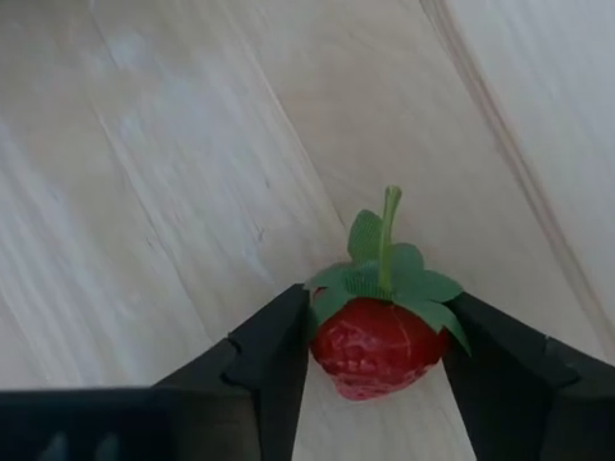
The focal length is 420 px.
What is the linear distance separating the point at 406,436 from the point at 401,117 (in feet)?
0.271

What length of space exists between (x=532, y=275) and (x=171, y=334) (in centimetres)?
9.5

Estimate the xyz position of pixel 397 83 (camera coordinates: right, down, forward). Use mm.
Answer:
(24, -38, 106)

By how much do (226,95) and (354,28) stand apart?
0.124 ft

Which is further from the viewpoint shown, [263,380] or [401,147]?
[401,147]

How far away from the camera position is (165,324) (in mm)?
112

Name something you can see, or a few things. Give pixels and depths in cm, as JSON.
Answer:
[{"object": "small red strawberry", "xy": [373, 345], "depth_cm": 7.5}]

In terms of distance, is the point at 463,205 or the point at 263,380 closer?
the point at 263,380

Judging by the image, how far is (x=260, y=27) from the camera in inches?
4.36

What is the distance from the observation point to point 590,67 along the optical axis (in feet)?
0.330

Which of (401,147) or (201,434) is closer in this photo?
(201,434)

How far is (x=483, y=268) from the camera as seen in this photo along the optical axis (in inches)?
4.06

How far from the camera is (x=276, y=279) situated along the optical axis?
0.358 feet

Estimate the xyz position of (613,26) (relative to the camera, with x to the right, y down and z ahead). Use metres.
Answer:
(0.078, -0.053, 0.100)

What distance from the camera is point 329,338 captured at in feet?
0.263

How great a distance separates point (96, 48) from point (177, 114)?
0.095 ft

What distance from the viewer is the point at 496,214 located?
103mm

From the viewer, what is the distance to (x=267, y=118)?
110mm
